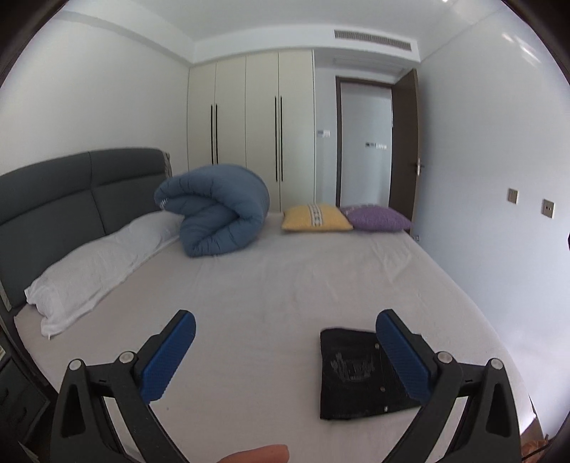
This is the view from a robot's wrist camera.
Can you tell me whether the yellow pillow at pixel (311, 217) or the blue duvet at pixel (222, 199) is closer to the camera?
the blue duvet

Straight-line distance, the blue duvet at pixel (222, 199) to the purple pillow at pixel (371, 217) in feet? Roughly is fine.
3 feet

